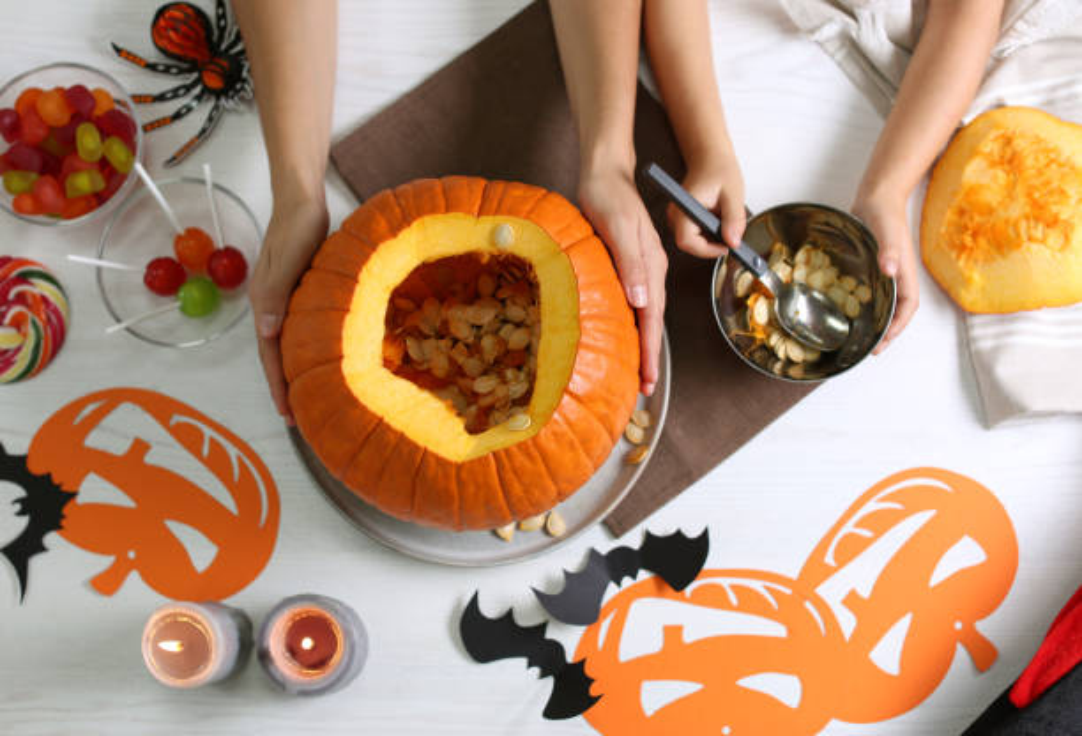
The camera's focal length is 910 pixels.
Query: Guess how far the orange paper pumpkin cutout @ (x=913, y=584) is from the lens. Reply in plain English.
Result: About 72.8 cm from the camera.
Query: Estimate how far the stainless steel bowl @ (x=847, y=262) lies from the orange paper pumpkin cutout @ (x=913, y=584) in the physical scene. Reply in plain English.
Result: approx 26.2 cm
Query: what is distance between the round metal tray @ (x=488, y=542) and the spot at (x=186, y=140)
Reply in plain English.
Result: That's roughly 41.0 cm.
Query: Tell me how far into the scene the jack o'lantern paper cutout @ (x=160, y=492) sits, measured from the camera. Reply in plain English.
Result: I'd say 71.7 cm.
